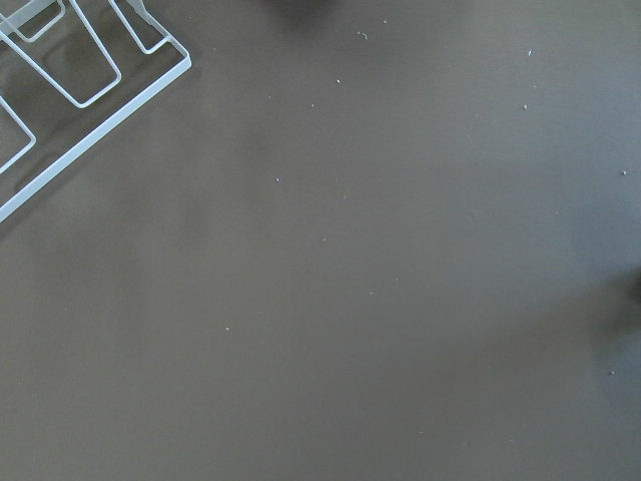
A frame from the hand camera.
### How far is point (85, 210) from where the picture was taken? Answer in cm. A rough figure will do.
38 centimetres.

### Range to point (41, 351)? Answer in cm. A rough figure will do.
36 centimetres.

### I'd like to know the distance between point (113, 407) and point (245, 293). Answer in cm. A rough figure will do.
13 centimetres.

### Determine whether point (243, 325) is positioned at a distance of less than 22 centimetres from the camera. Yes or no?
No.

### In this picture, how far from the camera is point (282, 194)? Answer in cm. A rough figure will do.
40 centimetres.

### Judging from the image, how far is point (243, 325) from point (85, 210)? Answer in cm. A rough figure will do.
16 centimetres.

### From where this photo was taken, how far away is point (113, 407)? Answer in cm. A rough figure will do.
35 centimetres.

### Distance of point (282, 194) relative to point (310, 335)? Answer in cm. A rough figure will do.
12 centimetres.

